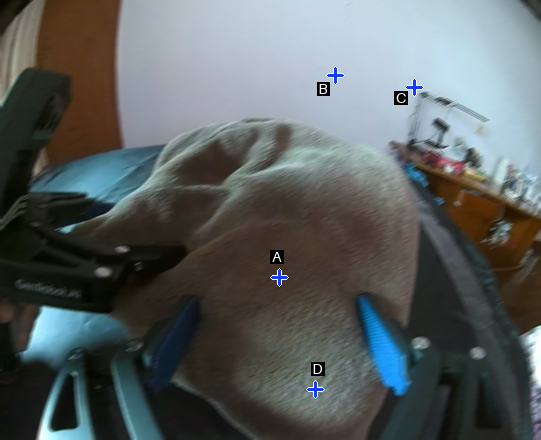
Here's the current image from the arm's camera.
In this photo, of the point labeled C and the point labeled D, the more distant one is the point labeled C.
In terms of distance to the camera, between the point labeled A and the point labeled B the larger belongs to the point labeled B.
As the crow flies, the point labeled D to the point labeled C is 1.71 metres.
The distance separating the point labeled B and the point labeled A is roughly 1.51 metres.
